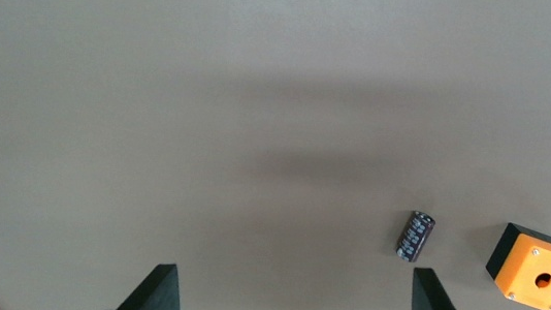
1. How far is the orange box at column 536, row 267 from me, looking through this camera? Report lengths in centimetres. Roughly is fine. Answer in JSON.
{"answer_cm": 49}
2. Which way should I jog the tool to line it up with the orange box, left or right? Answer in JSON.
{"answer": "right"}
